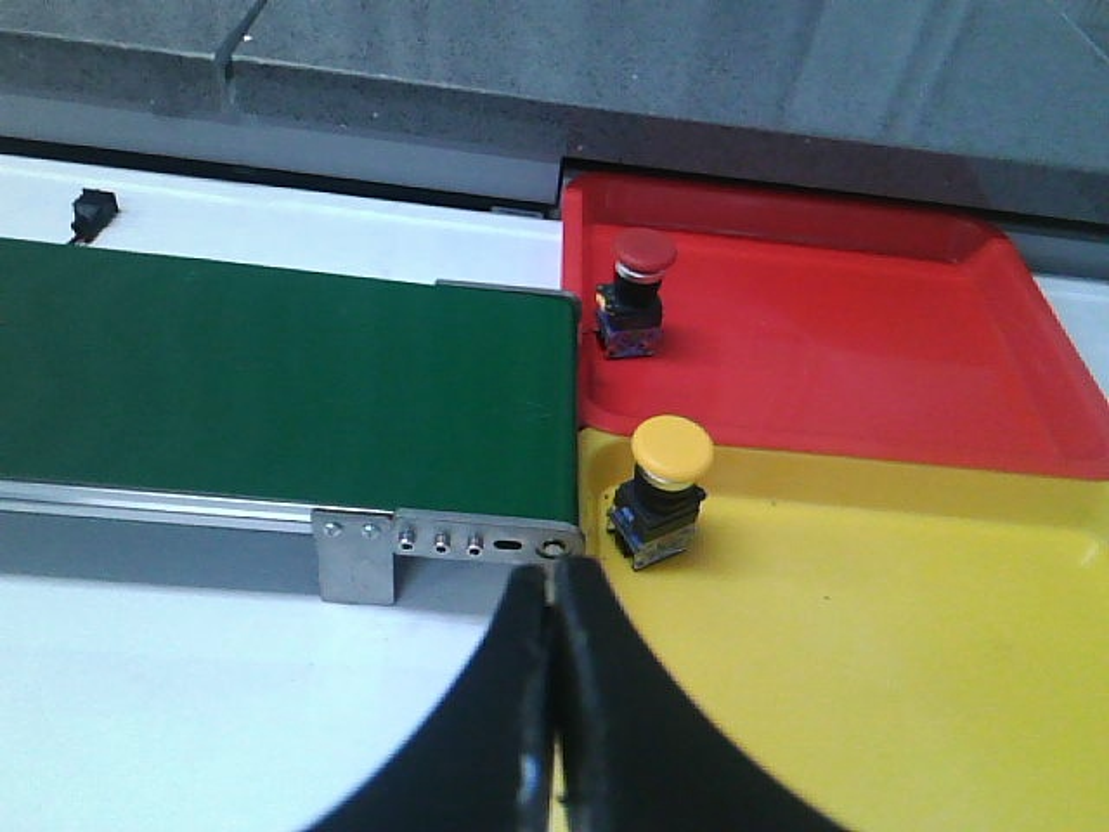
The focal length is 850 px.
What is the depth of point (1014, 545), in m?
0.46
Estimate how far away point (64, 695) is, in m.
0.35
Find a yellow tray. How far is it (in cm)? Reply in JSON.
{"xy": [888, 624], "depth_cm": 41.8}
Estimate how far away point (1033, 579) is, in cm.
44.6
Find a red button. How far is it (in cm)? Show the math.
Position in the image: (645, 250)
Opposite edges: (616, 251), (674, 251)
Apparent span = 674 - 616 = 58 px
Real span ≈ 3.4 cm
Distance = focal length * real span / apparent span = 850 * 3.4 / 58 = 49.8 cm
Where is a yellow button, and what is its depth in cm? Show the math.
Position in the image: (671, 446)
Opposite edges: (646, 421), (700, 475)
Apparent span = sqrt((700 - 646)^2 + (475 - 421)^2) = 76 px
Real span ≈ 3.6 cm
Distance = focal length * real span / apparent span = 850 * 3.6 / 76 = 40.3 cm
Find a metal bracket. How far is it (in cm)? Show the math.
Position in the image: (359, 545)
Opposite edges: (320, 557), (583, 552)
Apparent span = sqrt((583 - 320)^2 + (557 - 552)^2) = 263 px
Real span ≈ 11.4 cm
Distance = focal length * real span / apparent span = 850 * 11.4 / 263 = 36.8 cm
